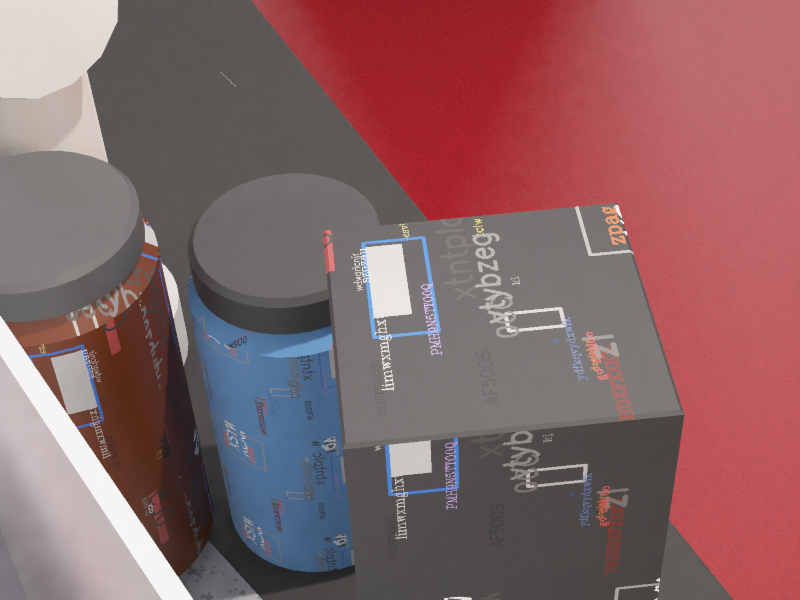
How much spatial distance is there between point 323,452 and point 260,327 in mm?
57

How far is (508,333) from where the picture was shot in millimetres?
319

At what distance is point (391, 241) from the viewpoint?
0.34 meters

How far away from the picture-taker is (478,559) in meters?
0.33

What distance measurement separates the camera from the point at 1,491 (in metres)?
0.41

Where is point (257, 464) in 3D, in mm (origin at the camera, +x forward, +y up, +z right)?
(468, -53, -46)

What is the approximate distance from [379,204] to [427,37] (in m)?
1.28

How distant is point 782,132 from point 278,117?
1.15m

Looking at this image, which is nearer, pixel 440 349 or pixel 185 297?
pixel 440 349

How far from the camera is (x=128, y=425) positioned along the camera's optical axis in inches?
17.41

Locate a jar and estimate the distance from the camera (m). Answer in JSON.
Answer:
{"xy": [276, 361], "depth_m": 0.428}

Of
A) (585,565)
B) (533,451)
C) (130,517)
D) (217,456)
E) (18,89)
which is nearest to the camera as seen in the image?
(130,517)

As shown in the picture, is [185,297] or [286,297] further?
[185,297]

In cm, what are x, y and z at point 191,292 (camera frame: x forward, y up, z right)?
(44.7, 0.2, -6.5)

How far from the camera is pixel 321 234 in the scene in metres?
0.43

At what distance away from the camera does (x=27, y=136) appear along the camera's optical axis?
481 mm

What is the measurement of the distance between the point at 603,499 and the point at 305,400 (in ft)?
0.47

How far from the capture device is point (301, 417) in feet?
1.46
